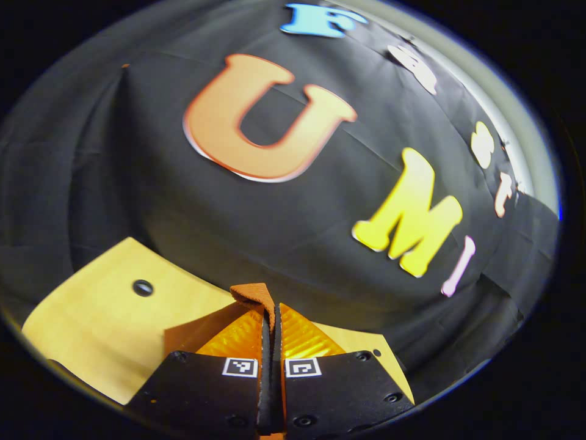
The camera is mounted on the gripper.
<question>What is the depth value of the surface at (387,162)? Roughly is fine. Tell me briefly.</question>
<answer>Maybe 38 cm.</answer>
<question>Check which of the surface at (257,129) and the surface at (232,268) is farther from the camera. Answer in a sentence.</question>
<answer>The surface at (232,268) is the more distant one.</answer>
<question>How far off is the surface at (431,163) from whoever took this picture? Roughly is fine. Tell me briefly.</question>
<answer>40 cm from the camera.</answer>
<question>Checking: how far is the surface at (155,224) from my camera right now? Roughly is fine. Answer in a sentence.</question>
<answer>The camera is 39 cm from the surface at (155,224).</answer>
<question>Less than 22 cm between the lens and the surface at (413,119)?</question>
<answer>no</answer>
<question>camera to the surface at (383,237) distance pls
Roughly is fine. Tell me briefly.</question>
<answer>43 cm, roughly.</answer>
